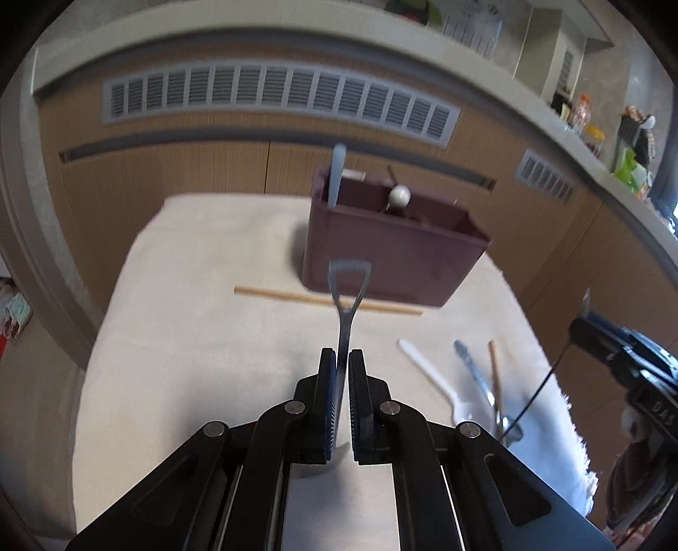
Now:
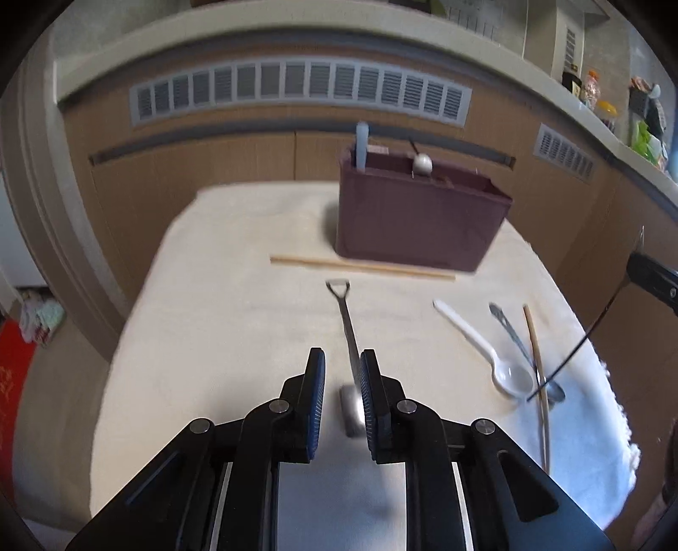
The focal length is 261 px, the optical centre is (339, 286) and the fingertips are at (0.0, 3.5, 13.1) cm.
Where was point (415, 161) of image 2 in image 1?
[391, 193]
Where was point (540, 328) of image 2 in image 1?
[504, 364]
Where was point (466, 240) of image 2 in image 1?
[436, 269]
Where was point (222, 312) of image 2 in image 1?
[186, 348]
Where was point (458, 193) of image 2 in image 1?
[434, 235]
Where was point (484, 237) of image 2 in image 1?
[457, 270]
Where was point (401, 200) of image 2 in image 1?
[372, 240]
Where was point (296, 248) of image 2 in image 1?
[261, 276]
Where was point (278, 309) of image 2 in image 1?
[241, 348]
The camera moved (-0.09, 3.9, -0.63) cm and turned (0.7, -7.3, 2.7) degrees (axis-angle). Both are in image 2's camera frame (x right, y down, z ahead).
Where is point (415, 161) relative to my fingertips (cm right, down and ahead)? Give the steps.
Same point in image 1: (391, 193)
Lens distortion: too large to triangulate
Estimated depth ≈ 24.4 cm
Right of the camera ≈ 8.0 cm
Down from the camera ≈ -13.2 cm
Offset = (right, down, depth) - fingertips = (8.0, -13.2, 24.4) - (0.0, 3.5, 13.1) = (8.0, -16.7, 11.3) cm
Is that point where the fingertips would close? no
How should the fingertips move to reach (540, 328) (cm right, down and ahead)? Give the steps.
Same point in image 1: (504, 364)
Lens distortion: too large to triangulate
Estimated depth ≈ 23.3 cm
Right of the camera ≈ 23.1 cm
Down from the camera ≈ 4.8 cm
Offset = (right, down, depth) - fingertips = (23.1, 4.8, 23.3) - (0.0, 3.5, 13.1) = (23.1, 1.3, 10.2) cm
Is that point where the fingertips would close? no
